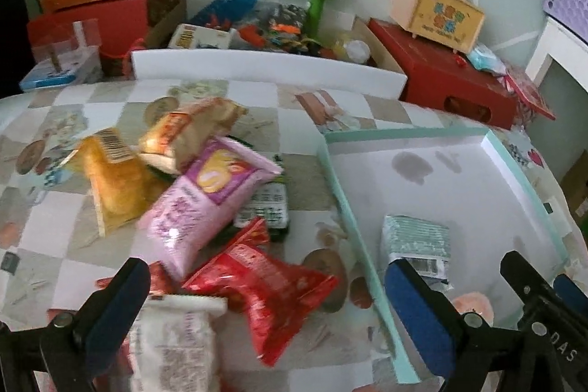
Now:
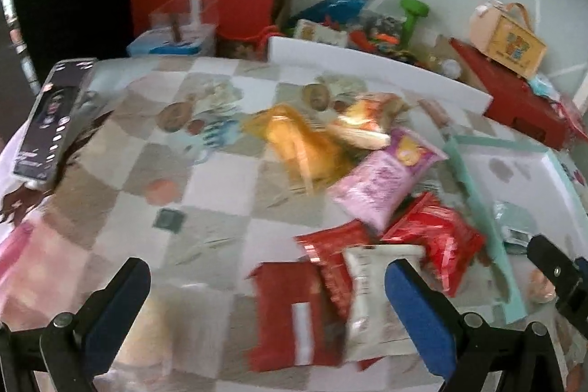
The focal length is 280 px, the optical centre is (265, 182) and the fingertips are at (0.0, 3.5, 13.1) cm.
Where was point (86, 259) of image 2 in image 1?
out of view
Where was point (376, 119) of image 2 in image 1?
[167, 139]
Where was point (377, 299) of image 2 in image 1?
[151, 360]
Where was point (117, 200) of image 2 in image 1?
out of view
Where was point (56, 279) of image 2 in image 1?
out of view
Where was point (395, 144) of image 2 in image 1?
[200, 165]
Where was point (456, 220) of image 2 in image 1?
[266, 265]
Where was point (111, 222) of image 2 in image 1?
out of view
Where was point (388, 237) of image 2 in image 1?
[188, 284]
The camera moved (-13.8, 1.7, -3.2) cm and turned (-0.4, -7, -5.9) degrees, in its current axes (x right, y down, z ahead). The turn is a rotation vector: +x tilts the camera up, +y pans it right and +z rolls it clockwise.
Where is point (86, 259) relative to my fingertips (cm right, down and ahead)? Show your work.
In image 1: out of view, so can't triangulate
Depth: about 18.7 cm
Right of the camera: about -14.6 cm
Down from the camera: about 6.3 cm
From the fingertips = (right, down, depth) - fingertips = (-14.6, 6.3, 18.7) - (0.0, 3.5, 13.1) = (-14.6, 2.8, 5.6) cm
Is that point where the fingertips would close? no
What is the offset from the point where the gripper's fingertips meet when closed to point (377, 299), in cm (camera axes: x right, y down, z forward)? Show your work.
In image 1: (151, 360)
Lens distortion: too large to triangulate
Depth: about 16.9 cm
Right of the camera: about 7.7 cm
Down from the camera: about 8.1 cm
From the fingertips = (right, down, depth) - fingertips = (7.7, 8.1, 16.9) - (0.0, 3.5, 13.1) = (7.7, 4.6, 3.8) cm
Is that point where the fingertips would close? no
